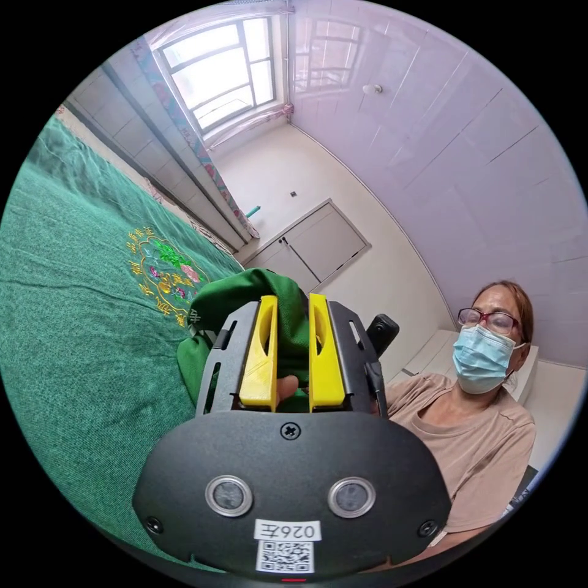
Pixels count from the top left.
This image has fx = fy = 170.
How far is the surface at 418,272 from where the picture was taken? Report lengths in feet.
About 10.1 feet
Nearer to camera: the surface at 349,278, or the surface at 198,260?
The surface at 198,260
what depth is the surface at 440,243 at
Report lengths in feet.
About 8.1 feet
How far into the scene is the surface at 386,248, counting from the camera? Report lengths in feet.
About 10.1 feet
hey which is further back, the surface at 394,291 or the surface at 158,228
The surface at 394,291
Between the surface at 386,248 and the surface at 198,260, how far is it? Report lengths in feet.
About 11.1 feet
